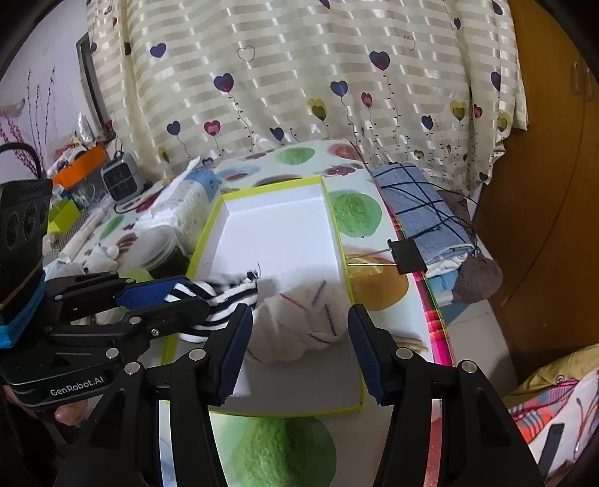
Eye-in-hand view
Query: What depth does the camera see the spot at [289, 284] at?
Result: 22.6 cm
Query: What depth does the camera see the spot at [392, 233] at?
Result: 25.5 cm
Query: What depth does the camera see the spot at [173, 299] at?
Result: 14.8 cm
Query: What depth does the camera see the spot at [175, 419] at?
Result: 4.6 cm
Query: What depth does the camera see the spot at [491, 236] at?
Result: 68.4 cm
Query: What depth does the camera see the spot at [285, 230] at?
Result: 28.7 cm
